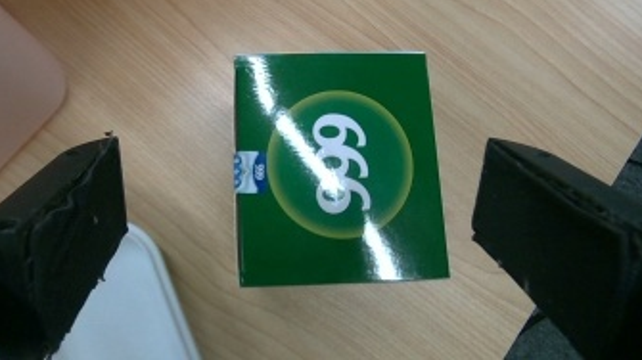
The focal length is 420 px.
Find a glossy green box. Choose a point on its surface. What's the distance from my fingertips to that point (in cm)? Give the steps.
Where the fingertips would meet: pixel (296, 154), depth: about 11.2 cm
Glossy green box: pixel (336, 171), depth: about 15.3 cm
Forward = object depth - fingertip depth = 15.3 - 11.2 = 4.1 cm
Right of the fingertips: about 1.8 cm
Down from the fingertips: about 0.9 cm
Total distance = sqrt(forward^2 + right^2 + down^2) = sqrt(4.1^2 + 1.8^2 + 0.9^2) = 4.6 cm
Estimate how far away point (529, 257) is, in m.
0.078
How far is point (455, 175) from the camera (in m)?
0.230
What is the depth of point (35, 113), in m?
0.211
